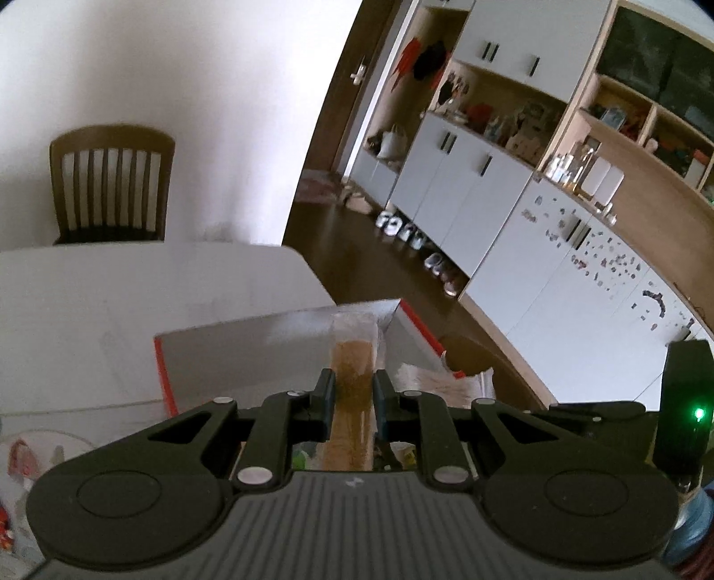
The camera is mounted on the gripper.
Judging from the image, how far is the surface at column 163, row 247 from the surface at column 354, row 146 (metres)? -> 2.49
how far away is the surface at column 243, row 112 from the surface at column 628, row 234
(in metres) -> 1.85
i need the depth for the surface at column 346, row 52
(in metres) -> 2.12
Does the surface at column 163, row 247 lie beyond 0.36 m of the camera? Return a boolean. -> true
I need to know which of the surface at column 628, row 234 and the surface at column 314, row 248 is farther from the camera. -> surface at column 314, row 248
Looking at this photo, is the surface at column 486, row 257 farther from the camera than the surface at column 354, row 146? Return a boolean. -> false
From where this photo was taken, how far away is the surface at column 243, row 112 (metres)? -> 0.91
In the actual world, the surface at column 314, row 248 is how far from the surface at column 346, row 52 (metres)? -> 1.65
